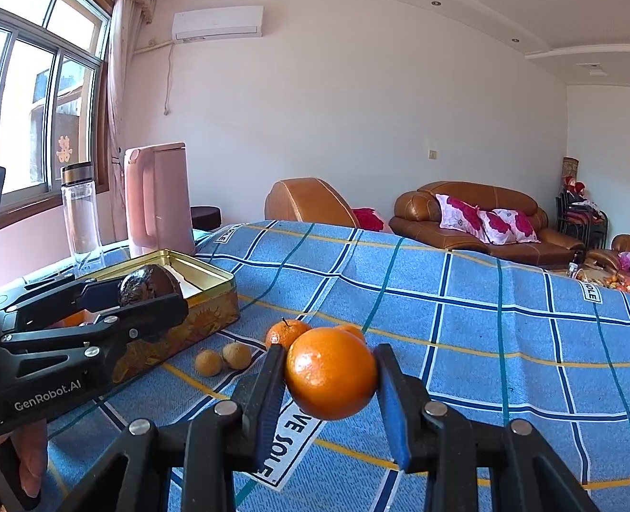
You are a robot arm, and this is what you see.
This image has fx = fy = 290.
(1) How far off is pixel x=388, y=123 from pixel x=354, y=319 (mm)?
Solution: The distance is about 2646 millimeters.
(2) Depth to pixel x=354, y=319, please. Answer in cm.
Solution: Maybe 32.7 centimeters.
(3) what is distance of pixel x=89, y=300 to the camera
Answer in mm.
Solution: Estimated at 142 millimeters.
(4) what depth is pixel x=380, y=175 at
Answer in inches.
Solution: Depth: 104.9 inches.
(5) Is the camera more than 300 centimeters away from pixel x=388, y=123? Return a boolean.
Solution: false
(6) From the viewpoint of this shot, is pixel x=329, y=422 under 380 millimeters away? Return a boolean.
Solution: true
